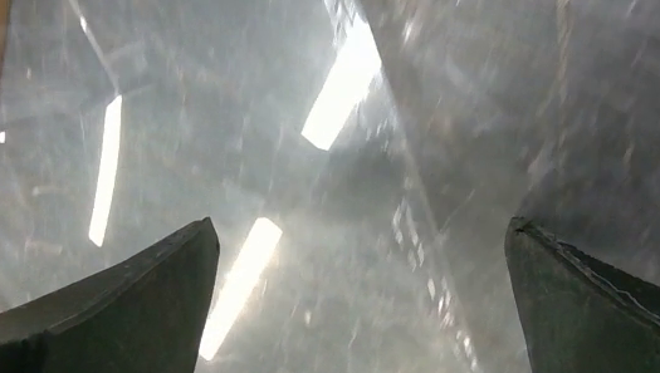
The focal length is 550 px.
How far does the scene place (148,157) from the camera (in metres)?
0.227

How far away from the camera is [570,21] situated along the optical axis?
0.123 meters

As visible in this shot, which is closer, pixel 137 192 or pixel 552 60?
pixel 552 60

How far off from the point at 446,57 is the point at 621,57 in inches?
1.70

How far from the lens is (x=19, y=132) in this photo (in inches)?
10.82

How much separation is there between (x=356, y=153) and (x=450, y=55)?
44 millimetres

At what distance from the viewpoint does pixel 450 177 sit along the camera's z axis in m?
0.155

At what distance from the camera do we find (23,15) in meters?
0.239

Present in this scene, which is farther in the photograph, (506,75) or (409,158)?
(409,158)

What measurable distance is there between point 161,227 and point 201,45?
88 mm

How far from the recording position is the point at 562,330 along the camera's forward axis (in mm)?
105

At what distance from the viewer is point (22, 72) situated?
0.255 m

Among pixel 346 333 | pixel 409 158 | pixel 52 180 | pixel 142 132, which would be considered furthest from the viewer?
pixel 52 180

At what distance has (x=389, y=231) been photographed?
0.174 m

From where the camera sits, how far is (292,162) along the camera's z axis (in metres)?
0.186

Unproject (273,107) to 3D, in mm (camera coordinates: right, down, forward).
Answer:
(-18, -26, 182)

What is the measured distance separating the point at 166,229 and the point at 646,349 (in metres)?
0.200

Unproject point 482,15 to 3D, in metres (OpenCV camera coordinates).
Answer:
(0.039, -0.043, 0.134)

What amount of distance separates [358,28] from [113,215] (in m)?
0.158

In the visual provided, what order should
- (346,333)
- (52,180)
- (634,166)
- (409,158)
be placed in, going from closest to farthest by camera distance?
(634,166), (409,158), (346,333), (52,180)

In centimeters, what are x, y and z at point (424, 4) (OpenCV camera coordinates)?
(2.5, -4.8, 14.1)

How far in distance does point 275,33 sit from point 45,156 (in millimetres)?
158

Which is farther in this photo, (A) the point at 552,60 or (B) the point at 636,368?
(A) the point at 552,60
